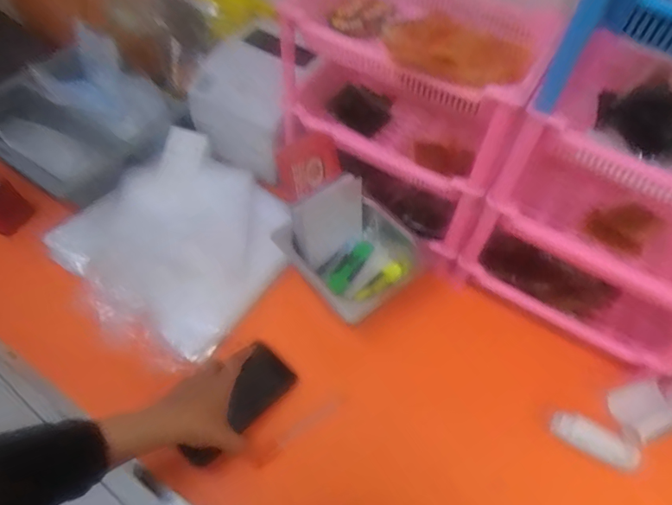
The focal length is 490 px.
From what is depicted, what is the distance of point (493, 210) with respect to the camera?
0.601 meters

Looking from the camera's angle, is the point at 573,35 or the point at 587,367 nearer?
the point at 573,35

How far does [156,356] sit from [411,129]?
45.0cm

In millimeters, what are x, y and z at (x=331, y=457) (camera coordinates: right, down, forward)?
(-6, 264, 630)

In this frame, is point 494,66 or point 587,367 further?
point 587,367

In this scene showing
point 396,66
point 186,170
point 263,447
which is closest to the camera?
point 396,66

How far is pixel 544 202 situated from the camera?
2.160 ft

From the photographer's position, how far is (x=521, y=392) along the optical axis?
0.738m

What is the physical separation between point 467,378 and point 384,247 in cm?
23.6

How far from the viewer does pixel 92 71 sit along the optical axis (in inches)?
28.73

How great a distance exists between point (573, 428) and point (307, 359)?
345 millimetres

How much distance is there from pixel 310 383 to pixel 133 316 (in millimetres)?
249

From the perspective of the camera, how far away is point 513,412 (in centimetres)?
75.1

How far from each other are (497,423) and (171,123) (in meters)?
0.681

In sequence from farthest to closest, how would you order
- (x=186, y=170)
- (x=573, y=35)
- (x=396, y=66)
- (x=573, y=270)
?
(x=186, y=170) > (x=573, y=270) > (x=396, y=66) > (x=573, y=35)

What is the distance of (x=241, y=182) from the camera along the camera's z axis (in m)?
0.766

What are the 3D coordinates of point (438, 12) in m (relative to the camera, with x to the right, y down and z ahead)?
(0.126, -0.296, 0.604)

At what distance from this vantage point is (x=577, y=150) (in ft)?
1.603

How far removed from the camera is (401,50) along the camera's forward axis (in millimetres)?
491

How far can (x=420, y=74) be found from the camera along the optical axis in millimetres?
521

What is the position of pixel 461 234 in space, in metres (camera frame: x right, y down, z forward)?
(0.169, -0.024, 0.657)

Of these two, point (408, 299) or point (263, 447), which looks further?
point (408, 299)

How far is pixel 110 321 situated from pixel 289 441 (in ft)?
0.917
